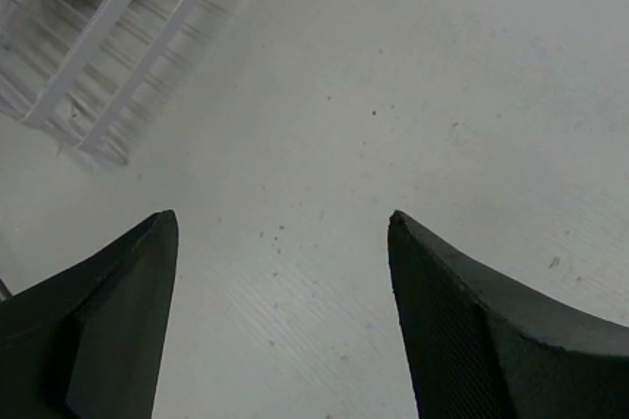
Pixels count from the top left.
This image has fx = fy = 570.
Left or right in the image: which way should the dish rack seen at [78, 59] be moved to line up with the gripper?
Answer: right
Hey, if I nudge the gripper 20 inches forward, are the fingertips going to end up past the dish rack seen at [78, 59]?
Answer: yep
